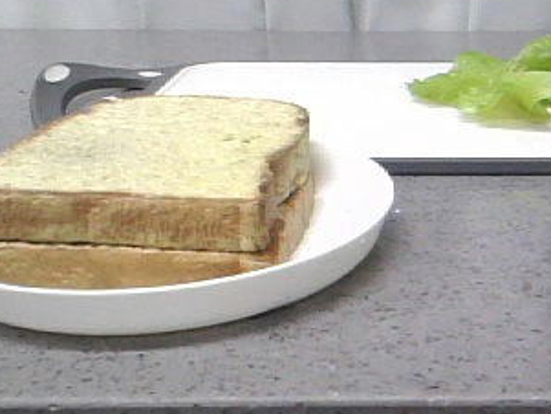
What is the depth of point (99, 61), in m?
0.872
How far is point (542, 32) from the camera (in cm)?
84.2
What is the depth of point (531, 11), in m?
0.836
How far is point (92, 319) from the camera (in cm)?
27.8
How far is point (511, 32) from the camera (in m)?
0.844
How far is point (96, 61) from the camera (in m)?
0.872
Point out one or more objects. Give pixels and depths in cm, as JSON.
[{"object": "white round plate", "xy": [352, 200], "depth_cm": 39.8}]
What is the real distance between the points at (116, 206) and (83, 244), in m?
0.019
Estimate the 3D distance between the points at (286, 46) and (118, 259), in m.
0.588
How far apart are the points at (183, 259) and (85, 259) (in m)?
0.034
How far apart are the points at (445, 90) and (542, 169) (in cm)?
12.3
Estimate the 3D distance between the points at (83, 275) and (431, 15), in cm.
61.7
